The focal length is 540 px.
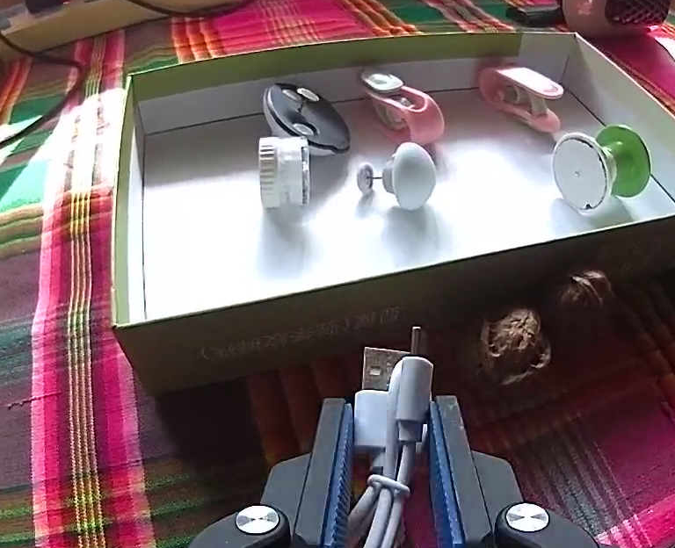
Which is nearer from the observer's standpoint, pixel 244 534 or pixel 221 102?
pixel 244 534

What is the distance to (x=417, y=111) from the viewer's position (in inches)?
8.92

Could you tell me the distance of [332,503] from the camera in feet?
0.276

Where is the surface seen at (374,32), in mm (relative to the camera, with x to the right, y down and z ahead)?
(23, -161, 336)

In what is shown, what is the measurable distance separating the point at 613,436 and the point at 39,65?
40.9 centimetres

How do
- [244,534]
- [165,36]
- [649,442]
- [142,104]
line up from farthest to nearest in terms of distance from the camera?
[165,36], [142,104], [649,442], [244,534]

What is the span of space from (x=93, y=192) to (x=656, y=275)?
0.804 ft

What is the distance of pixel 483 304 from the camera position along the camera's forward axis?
0.169 metres

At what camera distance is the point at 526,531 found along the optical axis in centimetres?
7.2

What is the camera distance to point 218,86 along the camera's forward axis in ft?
0.796

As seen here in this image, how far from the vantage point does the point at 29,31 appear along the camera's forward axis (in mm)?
331

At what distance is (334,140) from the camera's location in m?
0.227

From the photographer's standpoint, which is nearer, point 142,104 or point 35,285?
point 35,285

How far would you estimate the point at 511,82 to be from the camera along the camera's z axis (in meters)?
0.253

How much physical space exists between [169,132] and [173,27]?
0.152 m

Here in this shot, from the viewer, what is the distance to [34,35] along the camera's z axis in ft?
1.098

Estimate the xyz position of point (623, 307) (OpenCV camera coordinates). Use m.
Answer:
(0.107, 0.013, 0.183)

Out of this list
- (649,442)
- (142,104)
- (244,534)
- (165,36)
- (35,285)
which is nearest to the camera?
(244,534)

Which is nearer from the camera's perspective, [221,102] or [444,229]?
[444,229]

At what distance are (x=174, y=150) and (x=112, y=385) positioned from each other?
0.396ft

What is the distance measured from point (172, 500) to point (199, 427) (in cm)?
2.4

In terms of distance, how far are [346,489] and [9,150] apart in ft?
0.874

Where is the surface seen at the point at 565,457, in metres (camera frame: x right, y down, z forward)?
(0.068, 0.056, 0.146)
